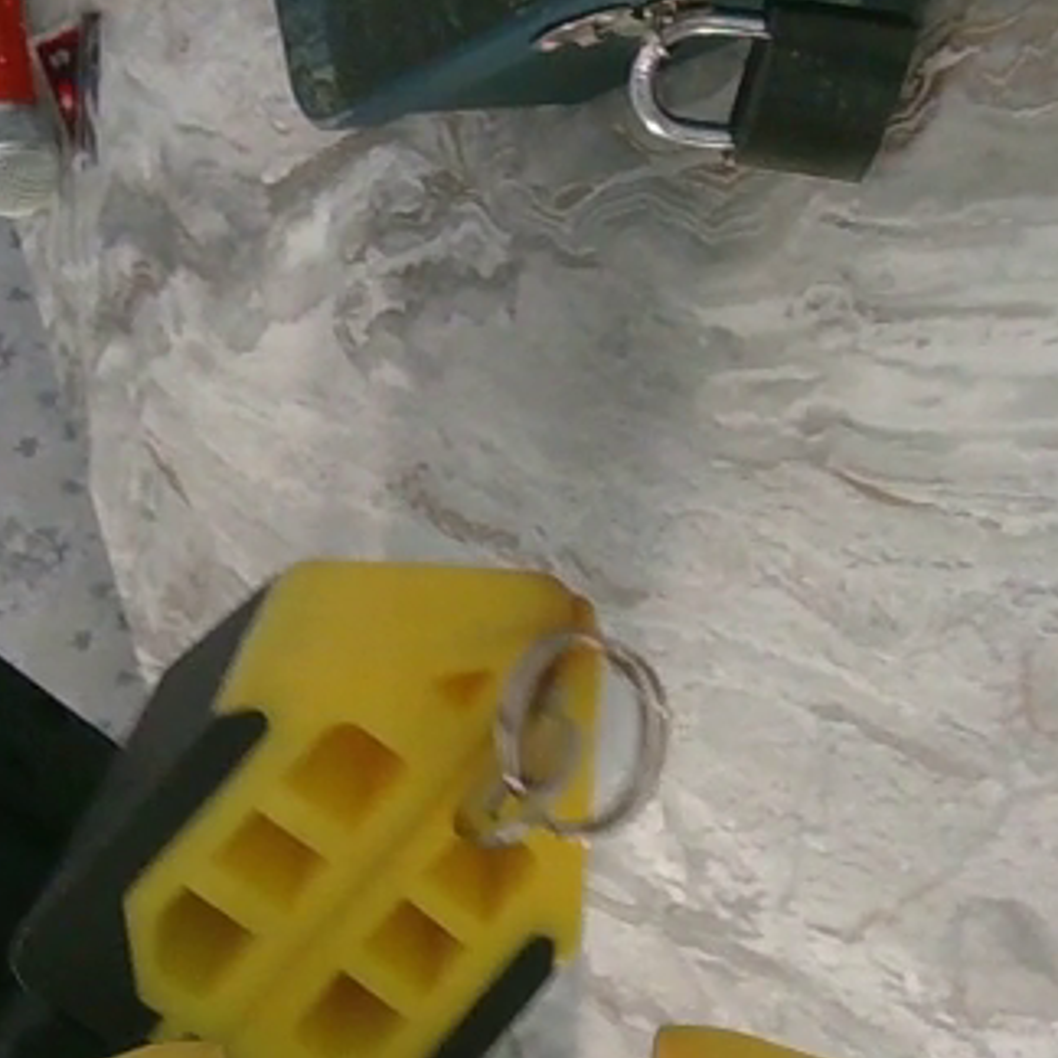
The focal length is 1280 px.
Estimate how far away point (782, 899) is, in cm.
33.5
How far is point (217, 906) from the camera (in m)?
0.135
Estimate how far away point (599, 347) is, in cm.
33.8
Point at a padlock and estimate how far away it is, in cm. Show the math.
Position in the image: (821, 93)
Endpoints: (757, 164), (781, 6)
Apparent size = √((781 − 757)² + (164 − 6)²) = 160 px
Physical size ≈ 2.9 cm
Depth = focal length × physical size ÷ apparent size = 1280 × 2.9 ÷ 160 = 23.2 cm
